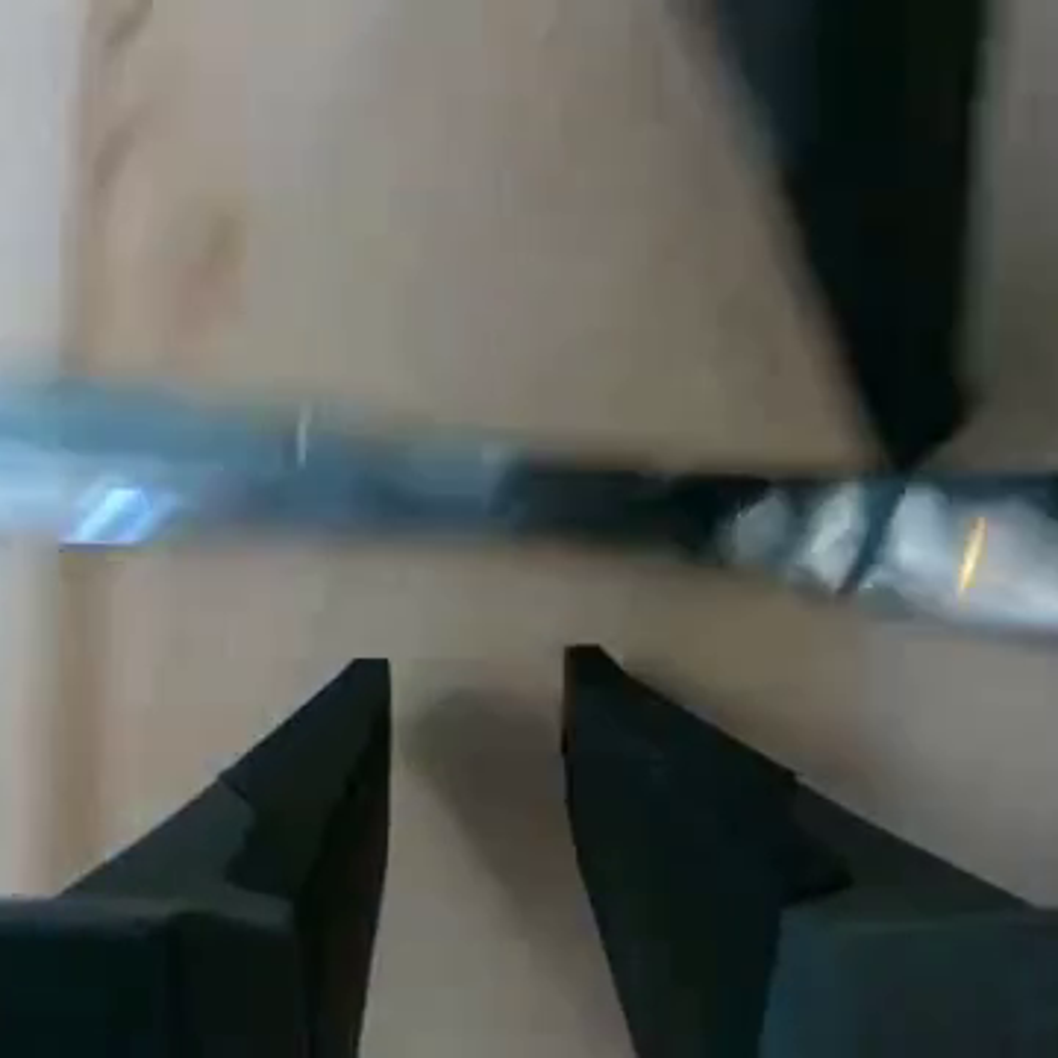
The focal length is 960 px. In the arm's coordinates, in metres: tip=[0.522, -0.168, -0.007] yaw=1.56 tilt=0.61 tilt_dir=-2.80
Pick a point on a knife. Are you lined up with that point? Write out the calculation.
Knife: pixel (418, 501)
Spot straight below the gripper: (482, 704)
Offset right in the image: about -0.005 m
Offset up in the image: about 0.022 m
Image right, in the arm's axes = (cos(yaw), sin(yaw)) = (cos(1.56), sin(1.56)) = (0.011, 1.000)
Image up, in the arm's axes = (-sin(yaw), cos(yaw)) = (-1.000, 0.011)
Move = offset right * image right + offset up * image up = -0.005 * (0.011, 1.000) + 0.022 * (-1.000, 0.011) = (-0.022, -0.005) m
Goal = tip + move = (0.522, -0.168) + (-0.022, -0.005) = (0.500, -0.173) m
Distance to move = sqrt((-0.022)^2 + (-0.005)^2) = 0.023 m
Lined up (within 0.02 m)? 0.023 >= 0.02, so no
